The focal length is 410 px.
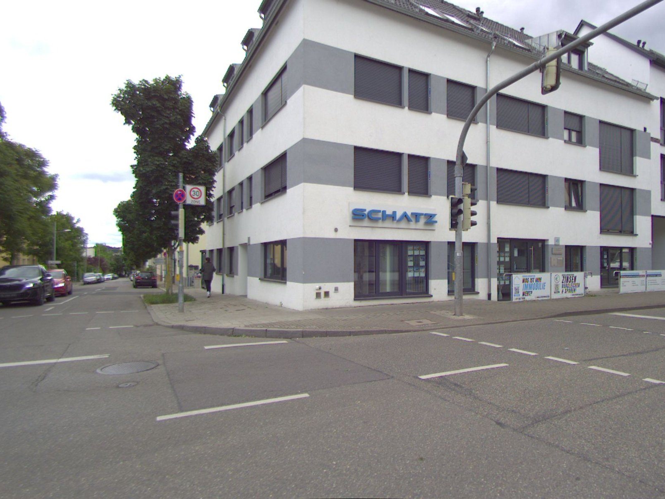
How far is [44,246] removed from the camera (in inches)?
2184

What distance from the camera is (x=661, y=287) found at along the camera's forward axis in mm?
16826

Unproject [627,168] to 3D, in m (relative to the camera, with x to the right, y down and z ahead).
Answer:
(14.34, -3.80, 18.99)

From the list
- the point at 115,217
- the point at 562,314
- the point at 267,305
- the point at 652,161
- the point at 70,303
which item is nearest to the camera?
the point at 562,314

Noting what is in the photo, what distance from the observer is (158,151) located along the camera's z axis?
18.0 meters

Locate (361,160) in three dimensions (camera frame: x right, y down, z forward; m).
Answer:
(0.93, -2.68, 12.88)

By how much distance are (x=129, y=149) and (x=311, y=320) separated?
1280cm

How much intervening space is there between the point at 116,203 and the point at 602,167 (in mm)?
47114

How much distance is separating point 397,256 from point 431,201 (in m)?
2.20

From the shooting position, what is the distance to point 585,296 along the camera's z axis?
13.9m

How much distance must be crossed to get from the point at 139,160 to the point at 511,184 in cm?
1519

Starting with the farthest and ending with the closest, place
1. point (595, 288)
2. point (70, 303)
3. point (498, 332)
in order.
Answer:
point (595, 288)
point (70, 303)
point (498, 332)

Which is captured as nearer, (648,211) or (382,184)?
(382,184)

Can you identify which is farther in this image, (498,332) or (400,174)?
(400,174)

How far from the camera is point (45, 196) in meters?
41.7

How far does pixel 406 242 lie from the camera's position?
13.7 metres

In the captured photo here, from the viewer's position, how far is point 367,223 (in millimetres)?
12752

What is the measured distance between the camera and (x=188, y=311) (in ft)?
40.1

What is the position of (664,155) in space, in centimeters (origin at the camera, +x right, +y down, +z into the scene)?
(1763, -482, 2063)

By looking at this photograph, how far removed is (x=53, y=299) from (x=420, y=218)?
628 inches

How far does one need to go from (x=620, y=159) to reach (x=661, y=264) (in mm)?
7661

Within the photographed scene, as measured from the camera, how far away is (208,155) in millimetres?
18847

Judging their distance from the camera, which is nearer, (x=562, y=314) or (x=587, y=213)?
(x=562, y=314)
